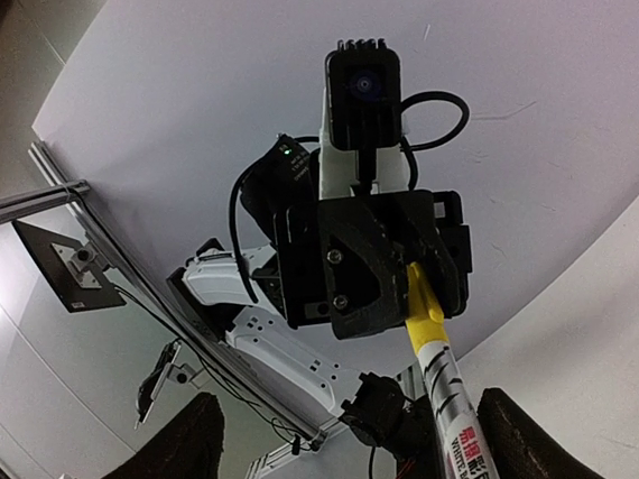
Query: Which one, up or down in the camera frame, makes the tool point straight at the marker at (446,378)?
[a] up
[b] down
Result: [a]
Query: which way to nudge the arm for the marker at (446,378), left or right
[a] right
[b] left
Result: [a]
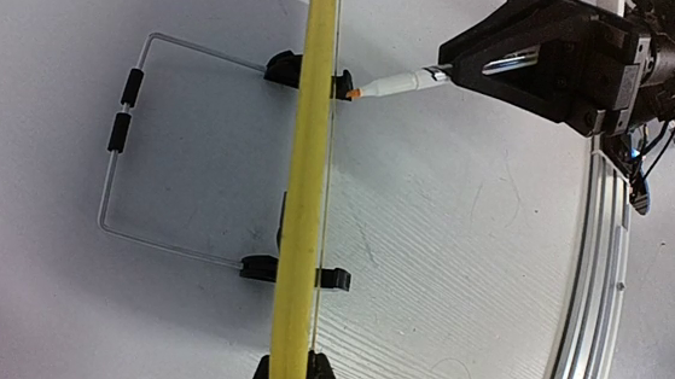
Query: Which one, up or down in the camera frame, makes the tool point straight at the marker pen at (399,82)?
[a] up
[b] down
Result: [a]
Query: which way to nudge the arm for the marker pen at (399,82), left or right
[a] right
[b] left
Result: [a]
